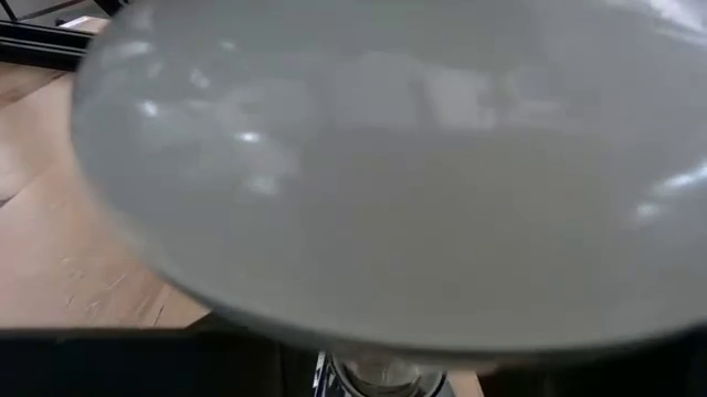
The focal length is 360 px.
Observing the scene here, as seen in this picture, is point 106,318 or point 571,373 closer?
point 571,373

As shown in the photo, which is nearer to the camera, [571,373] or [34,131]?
[571,373]

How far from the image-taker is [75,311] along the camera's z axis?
0.599 ft

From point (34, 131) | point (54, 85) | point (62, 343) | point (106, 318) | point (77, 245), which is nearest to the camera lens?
point (62, 343)

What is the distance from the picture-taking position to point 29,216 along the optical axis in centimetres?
22.3

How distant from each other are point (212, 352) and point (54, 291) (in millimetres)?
210

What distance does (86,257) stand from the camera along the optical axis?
0.679ft

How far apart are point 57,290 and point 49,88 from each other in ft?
0.808

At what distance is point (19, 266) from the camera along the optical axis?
0.197m

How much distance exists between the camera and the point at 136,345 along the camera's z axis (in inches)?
1.38

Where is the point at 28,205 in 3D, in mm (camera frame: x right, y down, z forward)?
(-209, 5, 229)

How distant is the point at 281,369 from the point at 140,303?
16.6 cm

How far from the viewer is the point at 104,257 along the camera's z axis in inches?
8.21

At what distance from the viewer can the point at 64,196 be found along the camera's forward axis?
239mm

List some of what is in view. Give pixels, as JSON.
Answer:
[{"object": "globe", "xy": [399, 165]}]

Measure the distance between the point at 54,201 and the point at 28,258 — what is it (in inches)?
1.93

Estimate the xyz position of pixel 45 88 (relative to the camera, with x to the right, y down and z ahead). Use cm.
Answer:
(-28.8, -10.3, 33.4)

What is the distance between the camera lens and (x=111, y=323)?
0.593 ft
